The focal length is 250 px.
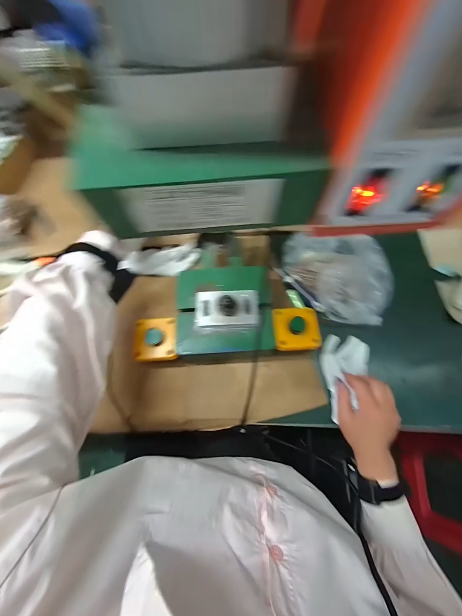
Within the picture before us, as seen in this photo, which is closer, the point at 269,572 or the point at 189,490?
the point at 269,572

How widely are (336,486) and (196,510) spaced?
10.69 inches

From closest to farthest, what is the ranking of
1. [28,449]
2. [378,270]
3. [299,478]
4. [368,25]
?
[368,25], [28,449], [299,478], [378,270]

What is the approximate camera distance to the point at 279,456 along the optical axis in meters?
0.464

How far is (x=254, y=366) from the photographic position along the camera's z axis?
14.61 inches

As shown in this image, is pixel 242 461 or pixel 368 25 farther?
pixel 242 461

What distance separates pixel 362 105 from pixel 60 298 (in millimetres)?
321

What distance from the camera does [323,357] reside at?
0.434 metres

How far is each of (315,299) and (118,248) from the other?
0.351 m

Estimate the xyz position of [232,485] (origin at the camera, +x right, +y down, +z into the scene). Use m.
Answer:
(0.001, 0.204, 0.284)

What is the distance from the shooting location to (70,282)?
1.002ft

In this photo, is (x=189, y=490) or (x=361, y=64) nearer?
(x=361, y=64)

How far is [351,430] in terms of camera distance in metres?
0.380

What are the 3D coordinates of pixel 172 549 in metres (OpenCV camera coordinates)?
(-0.049, 0.202, 0.206)

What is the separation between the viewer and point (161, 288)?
511 millimetres

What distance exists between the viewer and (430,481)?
79.9 centimetres

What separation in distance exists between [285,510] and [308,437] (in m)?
0.174

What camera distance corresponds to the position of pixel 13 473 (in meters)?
0.183

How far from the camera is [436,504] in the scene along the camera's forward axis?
30.75 inches

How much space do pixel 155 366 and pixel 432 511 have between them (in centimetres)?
101.5

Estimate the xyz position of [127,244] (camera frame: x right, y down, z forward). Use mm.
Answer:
(-173, -107, 413)

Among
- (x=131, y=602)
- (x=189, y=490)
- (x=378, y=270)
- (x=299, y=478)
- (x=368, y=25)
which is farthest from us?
(x=378, y=270)

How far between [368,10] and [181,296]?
402 millimetres
